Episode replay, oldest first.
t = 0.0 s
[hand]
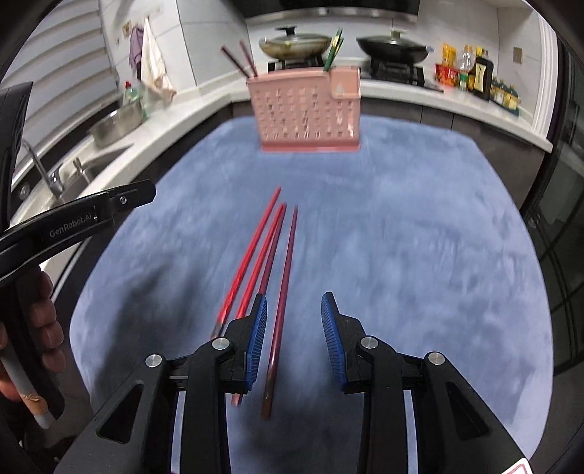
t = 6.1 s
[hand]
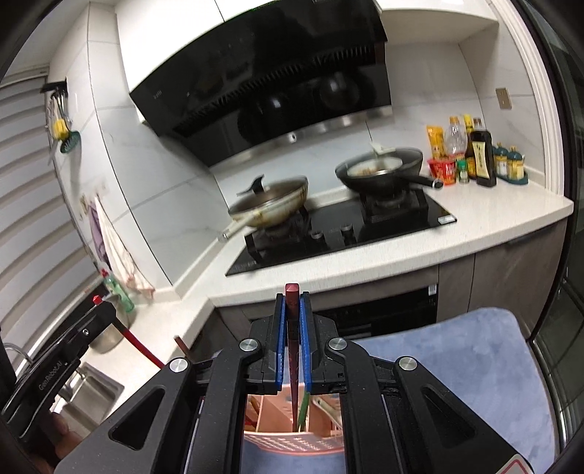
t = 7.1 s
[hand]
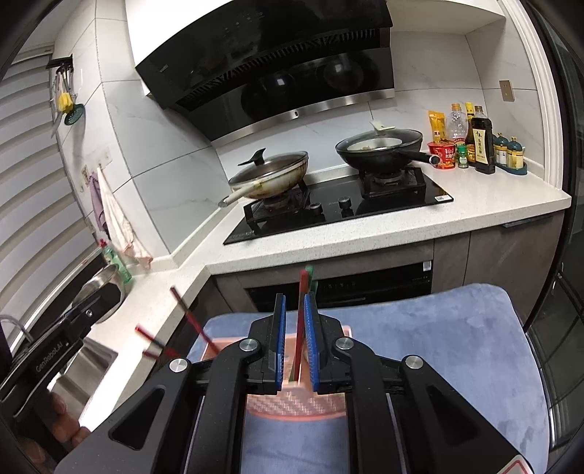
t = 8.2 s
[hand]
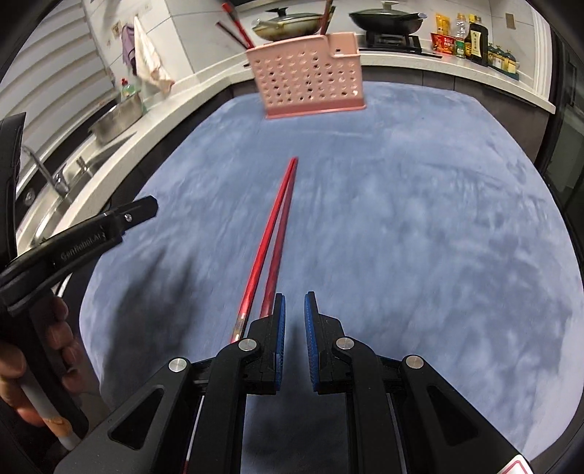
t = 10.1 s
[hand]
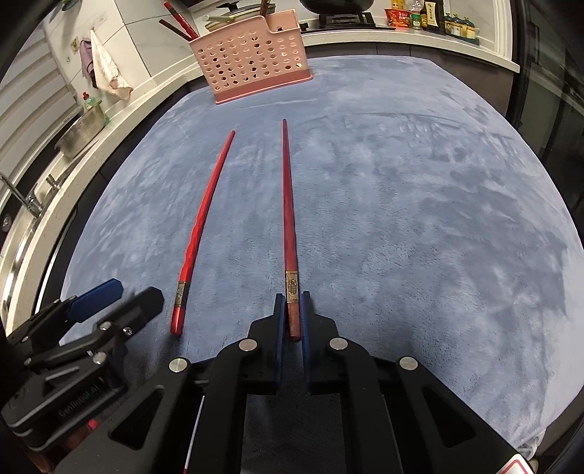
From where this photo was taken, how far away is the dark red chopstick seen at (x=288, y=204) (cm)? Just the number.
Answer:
16.9
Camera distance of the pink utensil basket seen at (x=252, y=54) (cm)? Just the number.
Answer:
26.8
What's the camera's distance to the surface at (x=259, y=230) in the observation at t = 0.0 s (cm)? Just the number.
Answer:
27.1
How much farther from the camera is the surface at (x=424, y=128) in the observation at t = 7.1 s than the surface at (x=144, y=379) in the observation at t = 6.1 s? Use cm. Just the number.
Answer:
42.8
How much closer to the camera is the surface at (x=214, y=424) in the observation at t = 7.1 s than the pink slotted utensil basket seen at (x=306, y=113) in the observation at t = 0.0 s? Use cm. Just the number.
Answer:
28.5
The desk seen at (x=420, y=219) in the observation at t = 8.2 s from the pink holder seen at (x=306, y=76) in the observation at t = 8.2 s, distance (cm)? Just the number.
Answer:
29.3
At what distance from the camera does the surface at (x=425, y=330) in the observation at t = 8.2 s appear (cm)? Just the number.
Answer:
13.3
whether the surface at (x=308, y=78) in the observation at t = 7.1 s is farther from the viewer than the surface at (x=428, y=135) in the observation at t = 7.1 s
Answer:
Nope.
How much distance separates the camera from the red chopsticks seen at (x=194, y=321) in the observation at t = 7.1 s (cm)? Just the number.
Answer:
26.4
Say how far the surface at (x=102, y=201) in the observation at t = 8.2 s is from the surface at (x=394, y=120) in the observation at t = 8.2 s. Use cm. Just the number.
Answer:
54.6
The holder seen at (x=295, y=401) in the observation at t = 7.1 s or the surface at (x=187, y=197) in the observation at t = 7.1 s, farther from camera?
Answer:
surface at (x=187, y=197) in the observation at t = 7.1 s
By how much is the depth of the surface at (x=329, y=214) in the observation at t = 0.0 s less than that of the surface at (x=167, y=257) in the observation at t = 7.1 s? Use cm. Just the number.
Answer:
43.2
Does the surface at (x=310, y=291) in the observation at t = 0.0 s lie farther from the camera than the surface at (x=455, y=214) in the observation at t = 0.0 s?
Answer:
Nope.
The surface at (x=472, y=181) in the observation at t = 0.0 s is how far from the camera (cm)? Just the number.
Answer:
29.3
